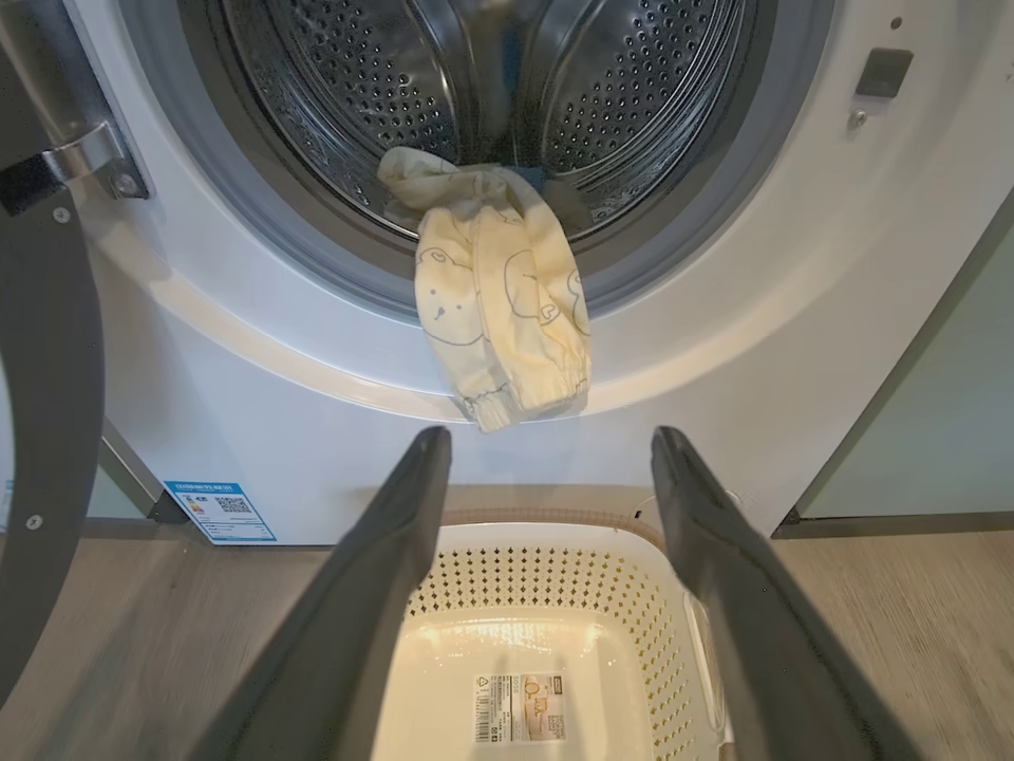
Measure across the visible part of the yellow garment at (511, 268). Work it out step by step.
Real size ≈ 10.7 cm
Endpoints: (416, 297), (570, 251)
Size in pixels = sqrt((570 - 416)^2 + (297 - 251)^2) = 161 px
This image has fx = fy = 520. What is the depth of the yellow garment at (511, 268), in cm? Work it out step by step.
Distance from the camera = focal length * real size / size in pixels = 520 * 10.7 / 161 = 34.6 cm
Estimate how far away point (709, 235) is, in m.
0.318
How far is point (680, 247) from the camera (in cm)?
32.0
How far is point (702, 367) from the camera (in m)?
0.372
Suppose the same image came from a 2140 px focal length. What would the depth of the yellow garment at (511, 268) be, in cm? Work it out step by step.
Distance from the camera = focal length * real size / size in pixels = 2140 * 10.7 / 161 = 142.2 cm
